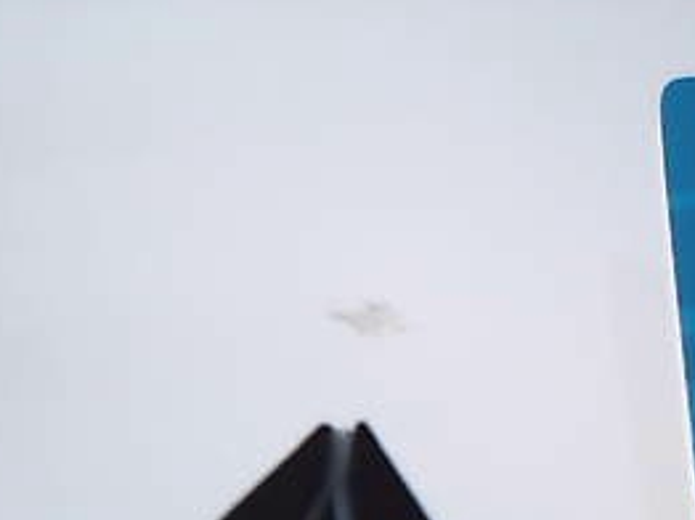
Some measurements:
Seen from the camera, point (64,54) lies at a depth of 18.9 inches.
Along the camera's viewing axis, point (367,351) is 12.2 inches out.
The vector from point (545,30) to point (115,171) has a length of 6.8 inches.
